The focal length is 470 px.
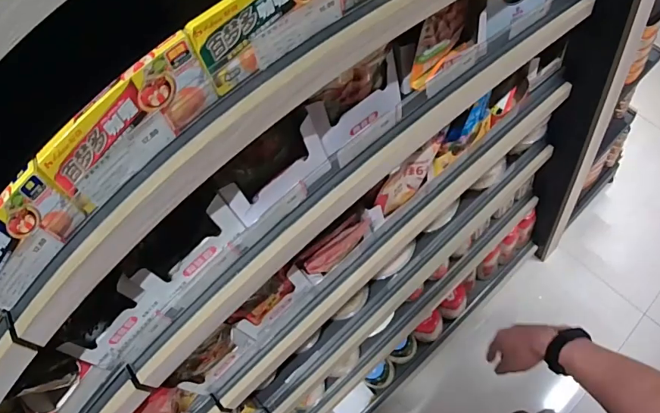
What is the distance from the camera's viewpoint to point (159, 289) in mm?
511

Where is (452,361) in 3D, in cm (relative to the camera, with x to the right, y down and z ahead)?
(37.8, 50.7, 143.3)

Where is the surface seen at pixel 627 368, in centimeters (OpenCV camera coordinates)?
(31.4, 18.4, 41.6)

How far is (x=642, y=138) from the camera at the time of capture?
179.3 cm

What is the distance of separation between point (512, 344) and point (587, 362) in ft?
0.429

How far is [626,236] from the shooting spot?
1496mm

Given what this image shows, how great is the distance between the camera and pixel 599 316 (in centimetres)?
135.7

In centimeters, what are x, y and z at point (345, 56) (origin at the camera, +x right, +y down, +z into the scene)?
(0.9, -13.3, 40.8)

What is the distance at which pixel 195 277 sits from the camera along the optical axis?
52.1 cm

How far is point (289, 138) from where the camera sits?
52.1 cm

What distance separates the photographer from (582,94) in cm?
84.6

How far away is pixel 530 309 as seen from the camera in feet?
4.650

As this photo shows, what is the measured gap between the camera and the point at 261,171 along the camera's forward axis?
1.720 ft
